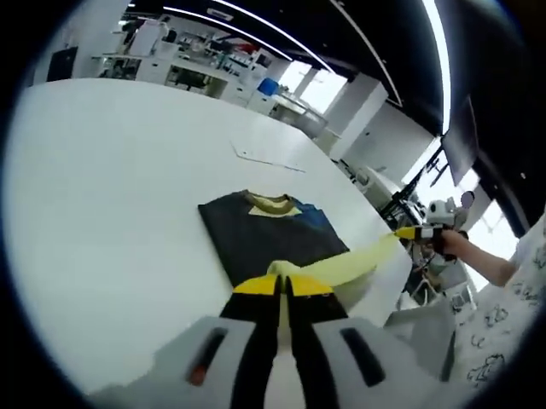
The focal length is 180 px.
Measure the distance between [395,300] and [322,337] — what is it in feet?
1.740

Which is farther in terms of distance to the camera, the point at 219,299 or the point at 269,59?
the point at 269,59

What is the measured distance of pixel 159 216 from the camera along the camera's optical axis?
0.235 meters

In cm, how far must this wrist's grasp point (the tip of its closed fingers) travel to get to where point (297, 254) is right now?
21.8

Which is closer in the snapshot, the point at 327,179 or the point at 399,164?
the point at 327,179

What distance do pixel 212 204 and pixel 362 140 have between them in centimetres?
560.5

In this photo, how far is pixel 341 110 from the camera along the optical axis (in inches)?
163.01

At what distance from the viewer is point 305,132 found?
2.799 m

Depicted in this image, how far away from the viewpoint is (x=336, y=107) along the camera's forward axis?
13.917ft

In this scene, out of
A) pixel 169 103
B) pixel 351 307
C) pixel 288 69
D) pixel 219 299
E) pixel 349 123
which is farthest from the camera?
pixel 288 69

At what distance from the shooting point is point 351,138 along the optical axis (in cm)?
440.1

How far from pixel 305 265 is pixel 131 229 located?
0.303 meters

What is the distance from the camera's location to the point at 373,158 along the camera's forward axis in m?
4.694

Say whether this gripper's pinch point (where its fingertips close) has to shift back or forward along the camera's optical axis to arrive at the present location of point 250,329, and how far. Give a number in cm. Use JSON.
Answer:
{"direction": "back", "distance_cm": 6.9}

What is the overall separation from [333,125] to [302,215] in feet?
14.957

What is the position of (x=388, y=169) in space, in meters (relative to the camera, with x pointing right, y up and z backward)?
(3.039, 0.841, -4.382)

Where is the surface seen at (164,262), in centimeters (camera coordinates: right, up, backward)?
(-15.6, -8.3, -19.3)

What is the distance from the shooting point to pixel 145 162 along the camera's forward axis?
28.8 centimetres

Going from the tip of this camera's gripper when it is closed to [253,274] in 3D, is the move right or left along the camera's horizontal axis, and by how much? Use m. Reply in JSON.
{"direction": "left", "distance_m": 0.038}

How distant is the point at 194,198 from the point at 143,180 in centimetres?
11.0

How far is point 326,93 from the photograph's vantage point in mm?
5255

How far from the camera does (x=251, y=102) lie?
2.213m

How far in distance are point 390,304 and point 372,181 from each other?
2487mm

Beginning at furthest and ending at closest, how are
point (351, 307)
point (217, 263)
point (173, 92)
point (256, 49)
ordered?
point (256, 49)
point (173, 92)
point (351, 307)
point (217, 263)

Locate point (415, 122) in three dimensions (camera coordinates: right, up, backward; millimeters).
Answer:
(3845, 2223, -3729)

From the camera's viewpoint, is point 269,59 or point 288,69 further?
point 288,69

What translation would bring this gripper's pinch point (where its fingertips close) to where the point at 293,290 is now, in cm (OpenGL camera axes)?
(1.0, 0.0, 3.4)
